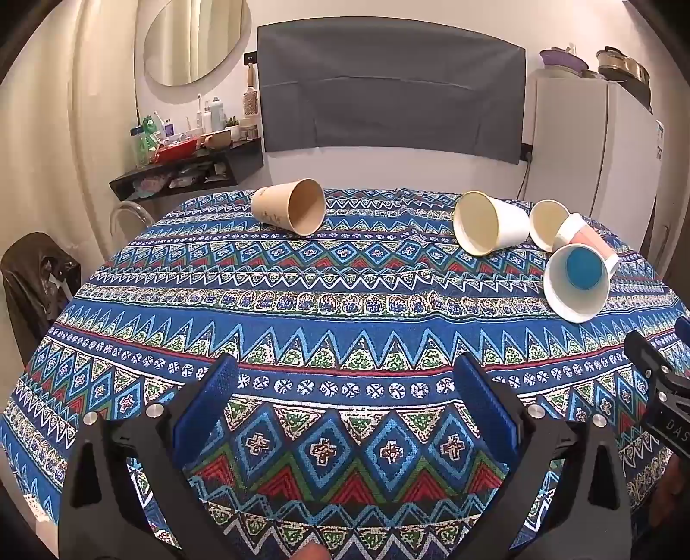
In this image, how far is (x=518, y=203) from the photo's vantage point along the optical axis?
45.6cm

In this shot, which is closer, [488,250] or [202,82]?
[488,250]

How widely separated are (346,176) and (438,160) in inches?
16.16

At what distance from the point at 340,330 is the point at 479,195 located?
0.214 metres

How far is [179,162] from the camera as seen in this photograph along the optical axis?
780mm

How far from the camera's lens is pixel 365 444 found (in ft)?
0.409

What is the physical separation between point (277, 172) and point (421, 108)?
678mm

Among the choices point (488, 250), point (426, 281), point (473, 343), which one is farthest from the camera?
point (488, 250)

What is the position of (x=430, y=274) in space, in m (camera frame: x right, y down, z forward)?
(0.083, -0.006, 0.247)

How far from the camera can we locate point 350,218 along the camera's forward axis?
1.201 feet

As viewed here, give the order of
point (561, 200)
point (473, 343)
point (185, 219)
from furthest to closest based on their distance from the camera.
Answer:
point (561, 200) → point (185, 219) → point (473, 343)

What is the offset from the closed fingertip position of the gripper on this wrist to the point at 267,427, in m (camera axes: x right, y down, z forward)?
(-0.044, 0.050, 0.001)

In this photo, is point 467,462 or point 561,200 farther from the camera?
point 561,200

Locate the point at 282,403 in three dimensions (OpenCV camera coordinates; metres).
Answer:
(-0.037, 0.075, 0.146)

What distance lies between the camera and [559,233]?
25.5cm

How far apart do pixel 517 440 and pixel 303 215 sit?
0.343 m

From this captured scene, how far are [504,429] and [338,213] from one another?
362 mm

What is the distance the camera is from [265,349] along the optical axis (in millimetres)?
180

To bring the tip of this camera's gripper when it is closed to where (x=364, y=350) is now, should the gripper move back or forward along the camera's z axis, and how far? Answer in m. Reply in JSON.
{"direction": "forward", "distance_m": 0.050}

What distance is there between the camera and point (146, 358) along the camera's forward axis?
0.163 metres

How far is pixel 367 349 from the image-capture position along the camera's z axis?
0.597 feet

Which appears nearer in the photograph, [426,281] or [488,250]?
[426,281]

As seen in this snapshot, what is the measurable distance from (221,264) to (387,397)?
0.222 metres

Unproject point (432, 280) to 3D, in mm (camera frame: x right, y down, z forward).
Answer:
(83, 0, 242)

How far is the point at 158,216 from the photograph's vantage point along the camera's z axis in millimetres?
1122

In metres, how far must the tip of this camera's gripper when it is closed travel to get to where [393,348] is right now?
0.064

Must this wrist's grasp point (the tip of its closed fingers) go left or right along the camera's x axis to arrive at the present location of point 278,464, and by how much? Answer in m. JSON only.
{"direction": "left", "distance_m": 0.034}
